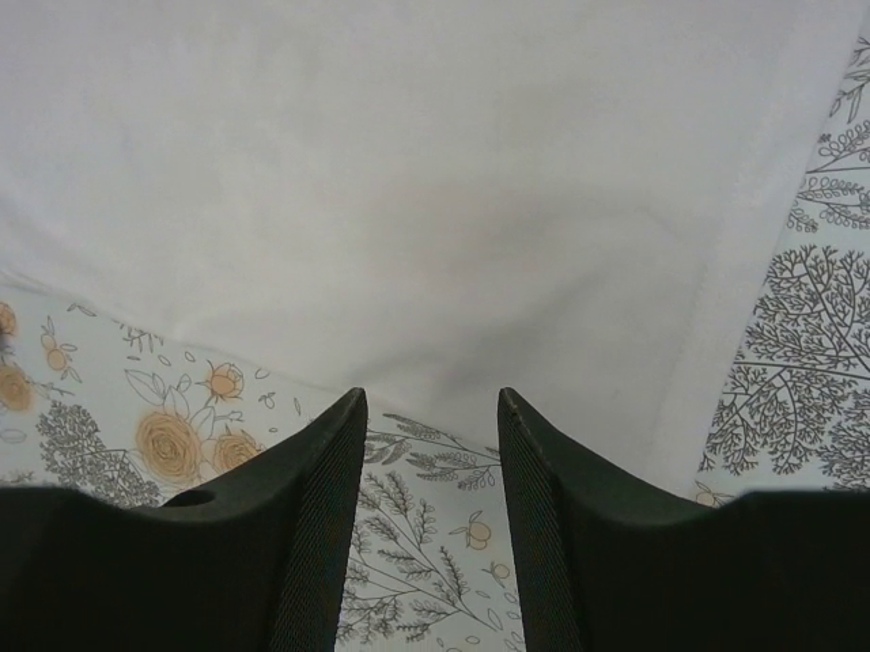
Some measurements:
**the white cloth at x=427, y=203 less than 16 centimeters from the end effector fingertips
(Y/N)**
Y

